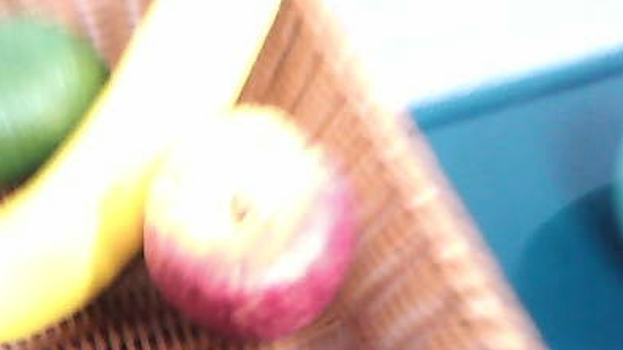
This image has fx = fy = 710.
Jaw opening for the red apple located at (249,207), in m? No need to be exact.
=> ~0.07 m
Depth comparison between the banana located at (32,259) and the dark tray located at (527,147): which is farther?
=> The dark tray
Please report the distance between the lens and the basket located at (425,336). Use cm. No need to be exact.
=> ~24 cm
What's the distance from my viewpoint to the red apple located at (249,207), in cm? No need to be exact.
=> ~22 cm
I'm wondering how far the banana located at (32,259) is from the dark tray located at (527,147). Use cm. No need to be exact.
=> ~22 cm
